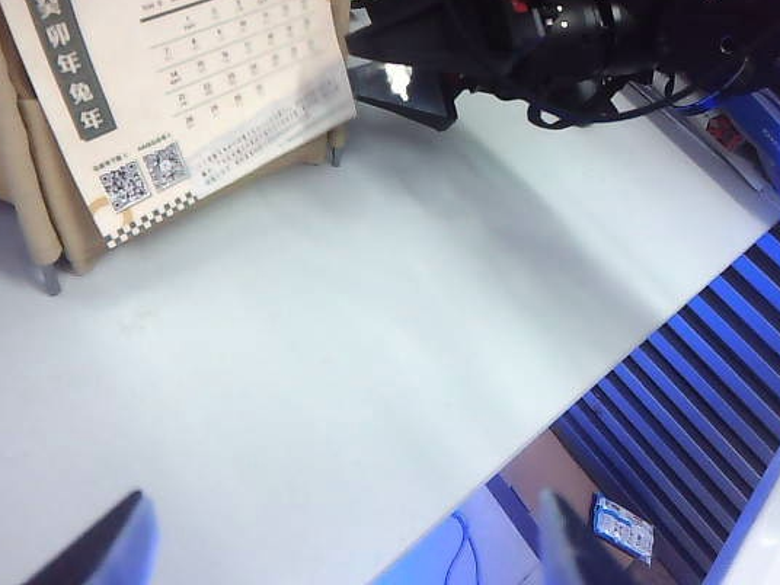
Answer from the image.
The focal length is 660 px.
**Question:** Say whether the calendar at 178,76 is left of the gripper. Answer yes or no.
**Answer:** yes

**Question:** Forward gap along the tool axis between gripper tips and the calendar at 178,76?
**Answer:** around 23.4cm

